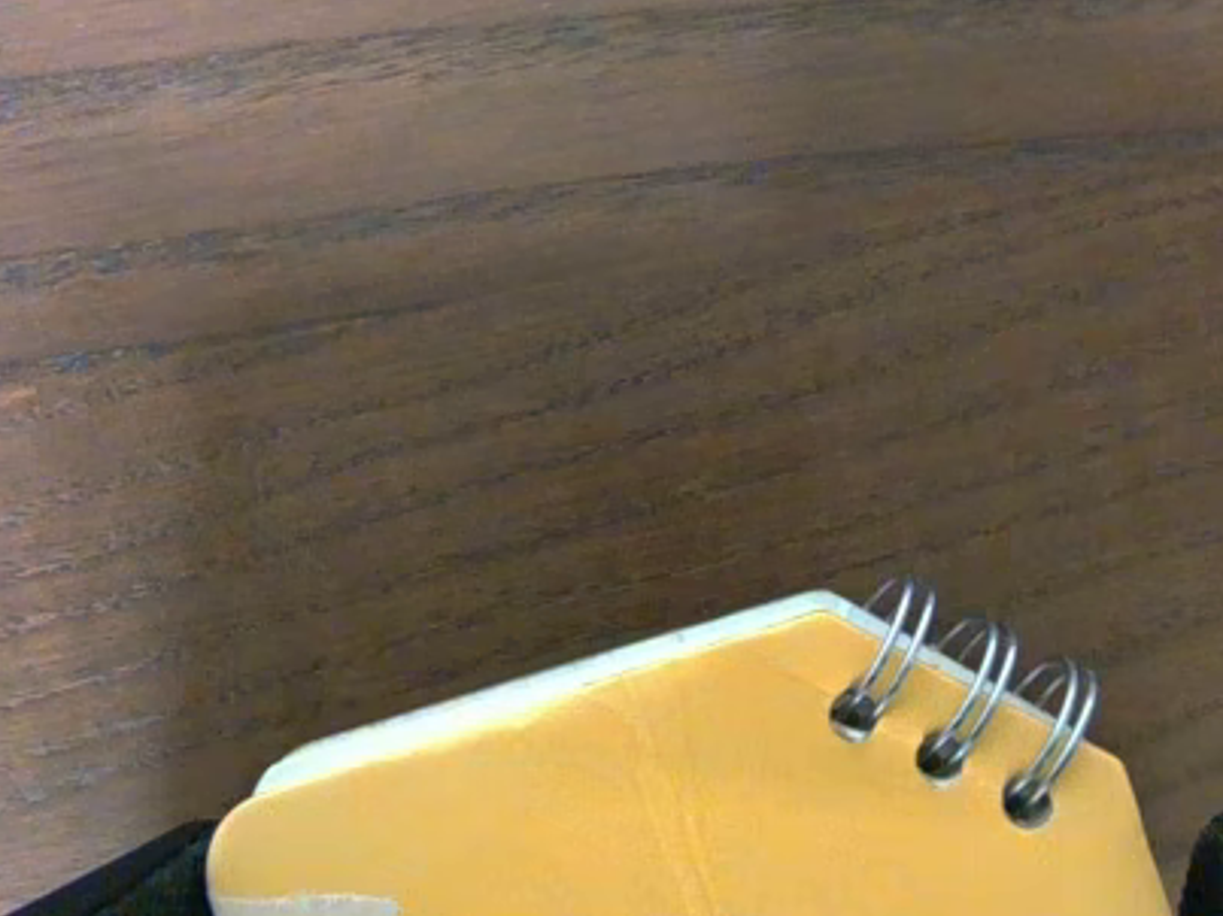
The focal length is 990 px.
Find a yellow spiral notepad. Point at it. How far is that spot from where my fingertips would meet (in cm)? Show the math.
Where the fingertips would meet: at (708, 893), depth ≈ 9.5 cm
Yellow spiral notepad: at (593, 875), depth ≈ 7.9 cm
Forward = object depth − fingertip depth = 7.9 − 9.5 = -1.6 cm
Right of the fingertips ≈ -0.9 cm
Down from the fingertips ≈ -0.7 cm
Distance = √(forward² + right² + down²) = √((-1.6)² + (-0.9)² + (-0.7)²) = 2.0 cm
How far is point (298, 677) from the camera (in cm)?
9.9
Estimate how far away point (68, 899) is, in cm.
7.4
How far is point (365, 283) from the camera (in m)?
0.099
